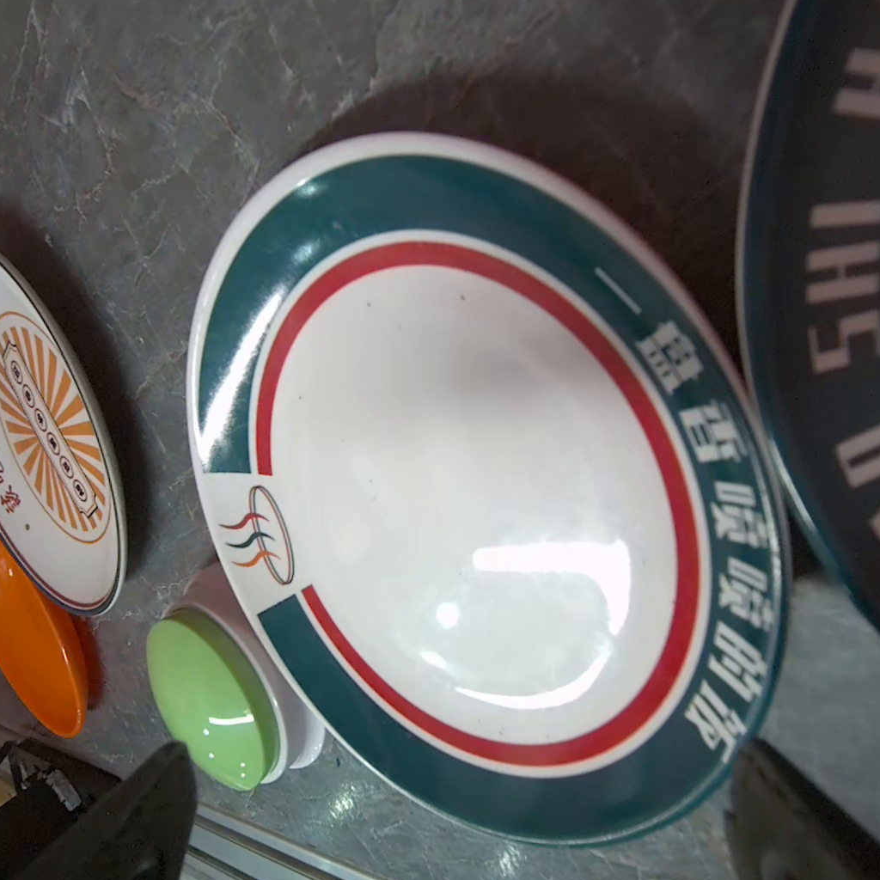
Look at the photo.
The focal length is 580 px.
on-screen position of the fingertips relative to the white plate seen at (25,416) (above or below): Below.
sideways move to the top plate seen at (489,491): Right by 11 mm.
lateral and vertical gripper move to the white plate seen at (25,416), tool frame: Left by 218 mm / down by 32 mm.
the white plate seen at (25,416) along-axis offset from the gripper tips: 215 mm.
